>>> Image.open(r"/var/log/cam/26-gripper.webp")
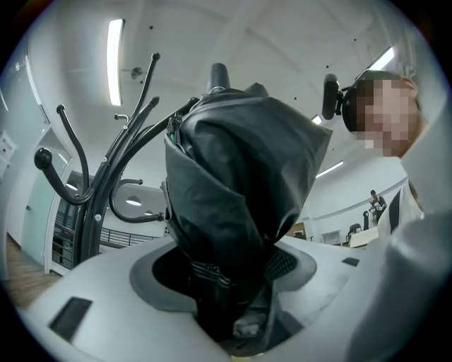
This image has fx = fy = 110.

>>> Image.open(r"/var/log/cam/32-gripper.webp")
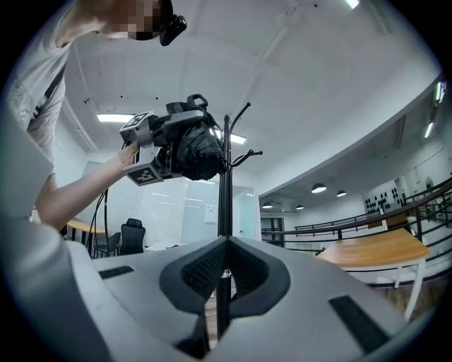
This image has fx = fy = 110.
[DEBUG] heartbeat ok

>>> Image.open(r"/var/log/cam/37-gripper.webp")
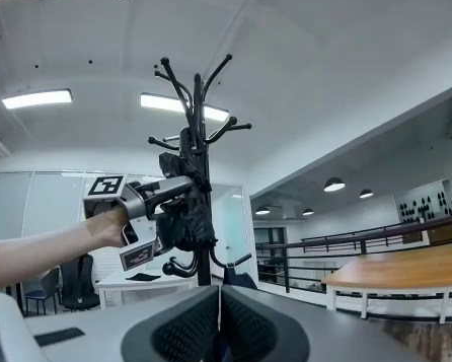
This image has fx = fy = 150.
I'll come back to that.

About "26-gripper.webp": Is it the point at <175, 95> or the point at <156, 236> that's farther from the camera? the point at <156, 236>
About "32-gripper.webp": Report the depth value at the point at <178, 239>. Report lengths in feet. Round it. 8 feet
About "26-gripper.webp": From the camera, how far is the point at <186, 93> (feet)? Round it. 6 feet
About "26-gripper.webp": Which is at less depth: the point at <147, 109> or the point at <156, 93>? the point at <147, 109>
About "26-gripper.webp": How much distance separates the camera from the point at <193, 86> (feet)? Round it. 6 feet
